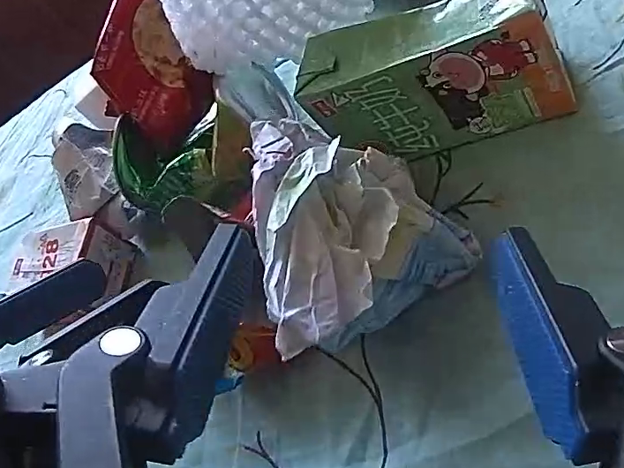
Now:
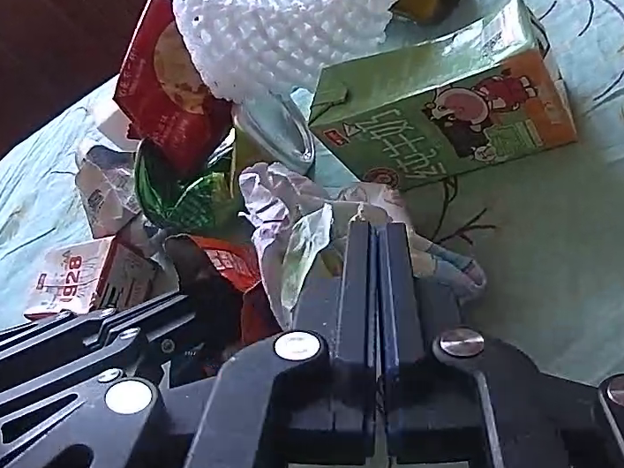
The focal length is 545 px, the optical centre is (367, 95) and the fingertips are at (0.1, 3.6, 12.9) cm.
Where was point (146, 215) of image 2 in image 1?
[124, 195]
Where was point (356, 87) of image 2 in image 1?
[344, 56]
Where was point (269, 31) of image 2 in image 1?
out of view
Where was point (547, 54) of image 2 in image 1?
[545, 19]
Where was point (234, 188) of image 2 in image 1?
[216, 165]
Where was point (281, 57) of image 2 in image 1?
[265, 25]
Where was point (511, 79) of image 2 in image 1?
[510, 42]
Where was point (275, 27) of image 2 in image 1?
out of view
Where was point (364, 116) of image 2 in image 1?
[353, 84]
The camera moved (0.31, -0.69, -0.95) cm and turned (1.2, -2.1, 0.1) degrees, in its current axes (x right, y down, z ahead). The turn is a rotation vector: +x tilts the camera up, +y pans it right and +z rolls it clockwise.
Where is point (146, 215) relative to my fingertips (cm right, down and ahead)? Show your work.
In image 1: (124, 195)
Lens distortion: too large to triangulate
Depth ≈ 24.2 cm
Right of the camera ≈ -10.7 cm
Down from the camera ≈ 5.8 cm
From the fingertips = (right, down, depth) − fingertips = (-10.7, 5.8, 24.2) − (0.1, 3.6, 12.9) = (-10.8, 2.2, 11.3) cm
Between the fingers? no
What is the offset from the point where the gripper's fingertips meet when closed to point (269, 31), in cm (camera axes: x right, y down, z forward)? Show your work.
In image 1: out of view, so can't triangulate
Depth ≈ 18.6 cm
Right of the camera = (x − centre x) × depth / focal length = (269 − 367) × 18.6 / 545 = -3.3 cm
Down from the camera = (y − centre y) × depth / focal length = (31 − 95) × 18.6 / 545 = -2.2 cm
From the fingertips = (right, down, depth) − fingertips = (-3.3, -2.2, 18.6) − (0.1, 3.6, 12.9) = (-3.4, -5.8, 5.7) cm
Between the fingers? no
